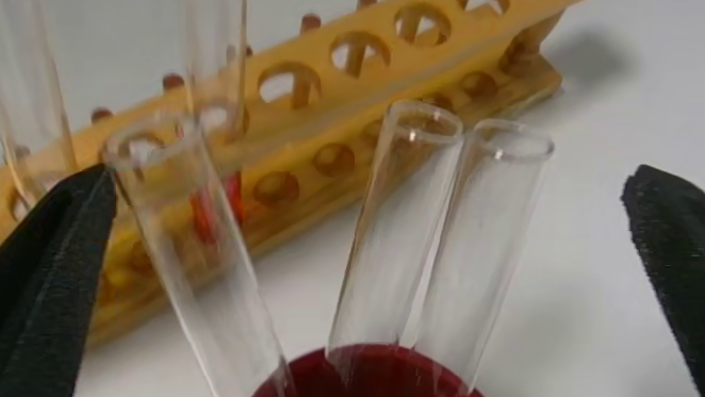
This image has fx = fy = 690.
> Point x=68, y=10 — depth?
35.6 cm
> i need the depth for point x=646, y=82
38.1 cm
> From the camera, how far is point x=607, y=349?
29.8 cm
